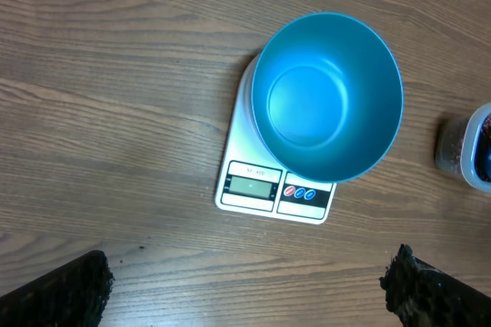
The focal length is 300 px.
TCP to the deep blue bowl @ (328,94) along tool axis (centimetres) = 29.4
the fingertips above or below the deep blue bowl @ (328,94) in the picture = below
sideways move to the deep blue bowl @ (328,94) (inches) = 3.5 right
